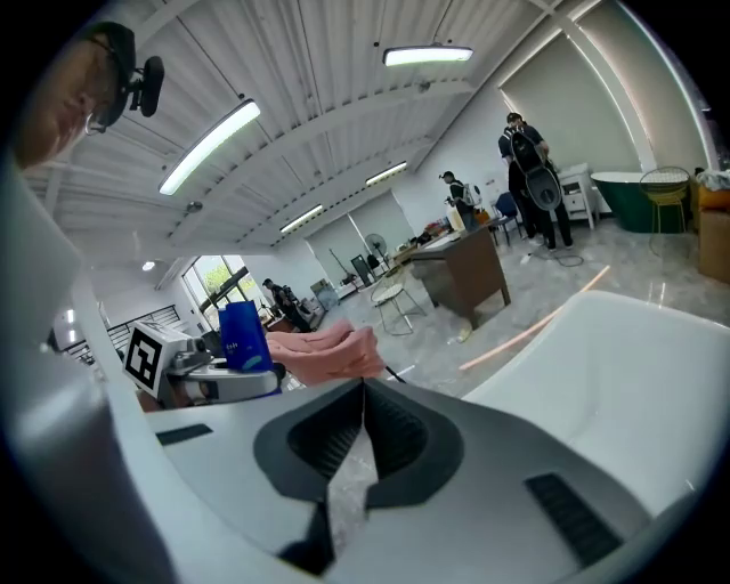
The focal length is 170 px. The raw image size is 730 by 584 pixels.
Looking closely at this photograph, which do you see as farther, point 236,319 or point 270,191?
point 270,191

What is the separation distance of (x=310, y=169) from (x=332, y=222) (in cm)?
188.3

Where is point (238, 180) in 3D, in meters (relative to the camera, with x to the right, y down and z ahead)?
(-1.707, -1.481, 1.714)

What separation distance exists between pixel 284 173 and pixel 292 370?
3.11 metres

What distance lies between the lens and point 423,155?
428.0cm

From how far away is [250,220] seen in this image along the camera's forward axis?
10.184 feet

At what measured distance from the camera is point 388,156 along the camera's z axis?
373.5 centimetres

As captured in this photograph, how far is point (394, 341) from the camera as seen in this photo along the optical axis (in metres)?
1.92

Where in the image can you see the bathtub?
(615, 354)

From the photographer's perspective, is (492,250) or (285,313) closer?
(492,250)

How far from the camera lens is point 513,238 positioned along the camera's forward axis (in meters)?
2.56

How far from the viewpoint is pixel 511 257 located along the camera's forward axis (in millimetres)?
2049

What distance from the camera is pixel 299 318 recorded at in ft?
12.24

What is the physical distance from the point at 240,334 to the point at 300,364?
885 mm

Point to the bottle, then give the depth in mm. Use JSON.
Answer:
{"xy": [243, 335], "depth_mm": 177}

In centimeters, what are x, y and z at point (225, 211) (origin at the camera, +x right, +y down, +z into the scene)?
(-245.6, -139.9, 228.9)

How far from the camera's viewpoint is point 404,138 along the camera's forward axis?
3.24 meters

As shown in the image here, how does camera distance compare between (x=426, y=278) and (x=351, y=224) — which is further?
(x=351, y=224)

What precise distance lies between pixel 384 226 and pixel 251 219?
11.513 ft
